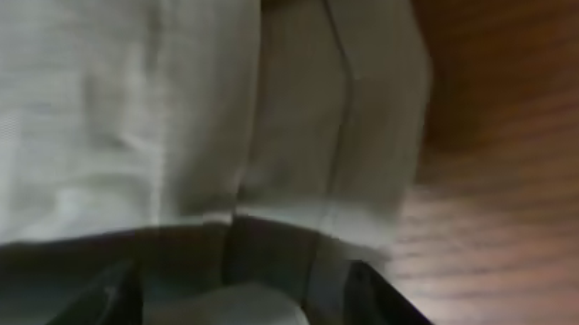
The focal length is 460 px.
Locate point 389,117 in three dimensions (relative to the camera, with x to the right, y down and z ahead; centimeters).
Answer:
(2.5, -1.2, 11.8)

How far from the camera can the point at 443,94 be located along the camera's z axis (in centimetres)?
11.5

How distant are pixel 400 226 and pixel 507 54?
0.050 m

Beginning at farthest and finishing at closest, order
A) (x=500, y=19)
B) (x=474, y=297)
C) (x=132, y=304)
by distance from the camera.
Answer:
(x=474, y=297) → (x=500, y=19) → (x=132, y=304)

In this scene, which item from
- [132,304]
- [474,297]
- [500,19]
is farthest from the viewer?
[474,297]

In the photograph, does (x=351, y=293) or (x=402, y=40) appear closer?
(x=351, y=293)

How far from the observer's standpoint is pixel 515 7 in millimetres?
107

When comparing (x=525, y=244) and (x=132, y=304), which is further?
(x=525, y=244)

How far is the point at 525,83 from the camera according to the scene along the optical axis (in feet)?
0.364

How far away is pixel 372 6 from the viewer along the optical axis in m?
0.111

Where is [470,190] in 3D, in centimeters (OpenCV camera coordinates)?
(4.5, 0.7, 12.1)

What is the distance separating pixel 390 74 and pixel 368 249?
0.154 ft

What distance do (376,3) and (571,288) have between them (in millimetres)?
85

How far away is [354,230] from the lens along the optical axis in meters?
0.127

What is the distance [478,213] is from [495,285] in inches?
0.80

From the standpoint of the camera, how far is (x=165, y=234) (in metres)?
0.128

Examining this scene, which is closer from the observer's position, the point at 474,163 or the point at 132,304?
the point at 132,304

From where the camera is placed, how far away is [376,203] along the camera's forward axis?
0.406 ft

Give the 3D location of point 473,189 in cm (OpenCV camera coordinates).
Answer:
(4.6, 0.6, 12.1)

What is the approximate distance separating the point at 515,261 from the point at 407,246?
0.026 meters

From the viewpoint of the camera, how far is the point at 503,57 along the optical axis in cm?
11.0

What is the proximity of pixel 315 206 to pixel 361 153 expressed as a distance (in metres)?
0.018

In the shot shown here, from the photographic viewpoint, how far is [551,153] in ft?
0.376
